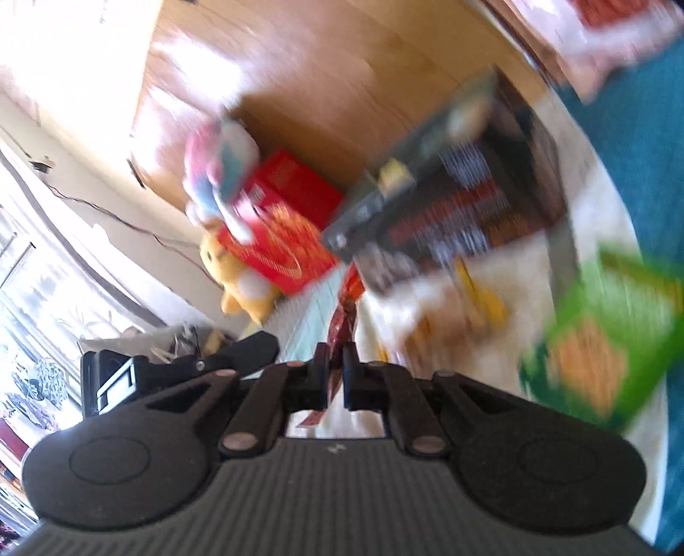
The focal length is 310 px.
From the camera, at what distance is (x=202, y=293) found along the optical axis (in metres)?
0.863

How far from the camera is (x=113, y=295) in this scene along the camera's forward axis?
1.003 meters

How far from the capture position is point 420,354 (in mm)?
187

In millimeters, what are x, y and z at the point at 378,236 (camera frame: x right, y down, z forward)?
(36, -30, 253)

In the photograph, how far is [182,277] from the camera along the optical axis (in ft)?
2.761

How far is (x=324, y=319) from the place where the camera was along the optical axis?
392mm

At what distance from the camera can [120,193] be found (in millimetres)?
786

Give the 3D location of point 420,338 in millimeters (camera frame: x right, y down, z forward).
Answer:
(53, 39, 187)

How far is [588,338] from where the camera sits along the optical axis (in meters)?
0.091

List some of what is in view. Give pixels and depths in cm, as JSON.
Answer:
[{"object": "green packet", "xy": [599, 342], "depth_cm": 8.6}, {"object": "red box", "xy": [278, 231], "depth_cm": 50.1}]

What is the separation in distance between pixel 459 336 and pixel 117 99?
0.771 meters

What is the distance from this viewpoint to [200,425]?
6.1 cm

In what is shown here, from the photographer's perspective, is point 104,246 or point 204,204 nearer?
point 204,204

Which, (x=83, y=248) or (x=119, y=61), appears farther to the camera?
(x=83, y=248)

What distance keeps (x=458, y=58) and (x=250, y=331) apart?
65.6 centimetres

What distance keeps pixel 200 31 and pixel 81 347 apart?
0.844 meters

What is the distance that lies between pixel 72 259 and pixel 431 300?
1.238 m

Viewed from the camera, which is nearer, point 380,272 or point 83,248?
point 380,272
